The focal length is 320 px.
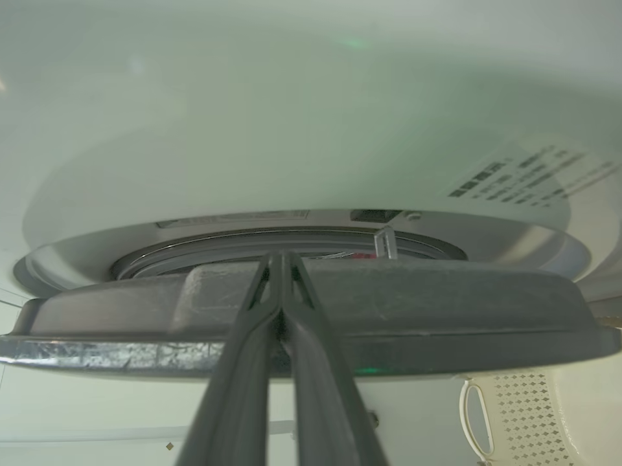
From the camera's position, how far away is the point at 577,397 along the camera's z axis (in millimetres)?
411

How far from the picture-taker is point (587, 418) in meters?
0.398

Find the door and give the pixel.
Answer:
(437, 305)

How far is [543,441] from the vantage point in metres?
0.407

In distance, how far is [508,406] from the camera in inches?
15.99

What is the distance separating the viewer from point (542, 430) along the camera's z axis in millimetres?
407

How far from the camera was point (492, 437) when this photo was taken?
15.81 inches
